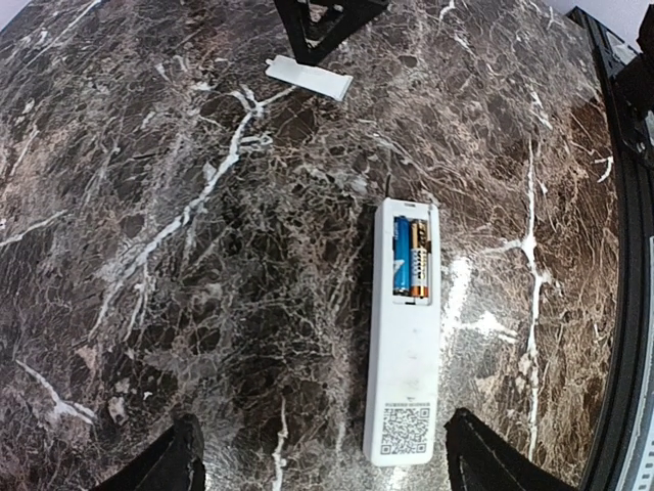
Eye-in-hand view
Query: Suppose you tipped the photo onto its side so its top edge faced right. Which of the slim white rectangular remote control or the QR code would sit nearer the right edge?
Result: the slim white rectangular remote control
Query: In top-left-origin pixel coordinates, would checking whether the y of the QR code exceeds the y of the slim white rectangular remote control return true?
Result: yes
